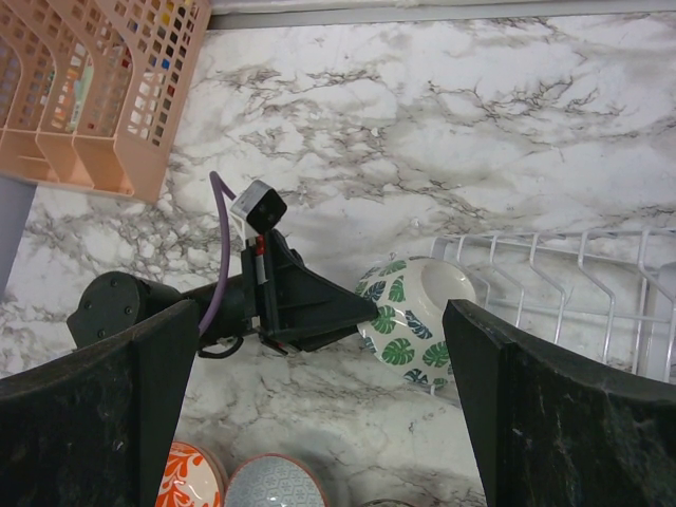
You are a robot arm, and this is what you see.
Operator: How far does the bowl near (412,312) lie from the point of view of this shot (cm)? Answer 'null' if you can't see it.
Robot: 31.8 centimetres
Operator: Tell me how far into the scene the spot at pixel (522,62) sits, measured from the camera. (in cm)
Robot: 44.3 centimetres
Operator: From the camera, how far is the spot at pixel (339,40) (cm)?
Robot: 53.5 centimetres
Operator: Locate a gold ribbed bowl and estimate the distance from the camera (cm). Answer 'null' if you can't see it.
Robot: null
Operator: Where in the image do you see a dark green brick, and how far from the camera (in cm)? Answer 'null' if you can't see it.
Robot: null
